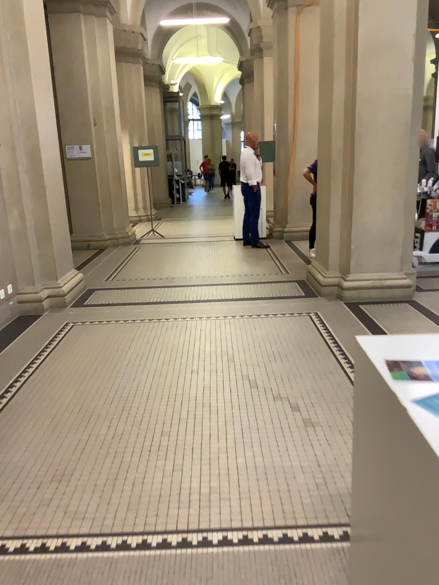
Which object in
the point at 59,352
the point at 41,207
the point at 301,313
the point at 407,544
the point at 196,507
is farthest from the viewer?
the point at 41,207

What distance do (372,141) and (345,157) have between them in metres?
0.29

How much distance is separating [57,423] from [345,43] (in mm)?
4138

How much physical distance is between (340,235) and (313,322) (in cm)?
109

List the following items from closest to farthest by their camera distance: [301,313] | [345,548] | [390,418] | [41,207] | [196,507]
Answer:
1. [390,418]
2. [345,548]
3. [196,507]
4. [301,313]
5. [41,207]

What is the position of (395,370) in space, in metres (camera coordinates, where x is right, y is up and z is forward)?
(0.38, -0.18, 1.04)

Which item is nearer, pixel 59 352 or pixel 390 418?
pixel 390 418

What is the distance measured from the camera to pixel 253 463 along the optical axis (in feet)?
7.84

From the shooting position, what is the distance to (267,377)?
335cm

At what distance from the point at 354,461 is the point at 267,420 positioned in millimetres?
1585

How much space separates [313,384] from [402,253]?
7.74 feet

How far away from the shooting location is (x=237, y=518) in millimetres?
2025

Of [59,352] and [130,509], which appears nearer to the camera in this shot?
[130,509]

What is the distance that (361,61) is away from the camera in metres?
4.54

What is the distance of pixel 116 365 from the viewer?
3625mm

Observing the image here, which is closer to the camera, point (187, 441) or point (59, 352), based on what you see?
point (187, 441)

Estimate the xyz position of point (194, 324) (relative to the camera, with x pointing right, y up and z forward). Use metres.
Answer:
(-0.22, -0.36, 4.49)

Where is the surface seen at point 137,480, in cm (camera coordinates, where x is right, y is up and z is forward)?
(-38, -92, 230)

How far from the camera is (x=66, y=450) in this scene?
2555 mm

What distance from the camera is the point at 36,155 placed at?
483cm

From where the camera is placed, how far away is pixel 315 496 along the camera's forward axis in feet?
7.05

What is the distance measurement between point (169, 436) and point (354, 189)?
322cm

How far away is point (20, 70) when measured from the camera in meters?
4.69
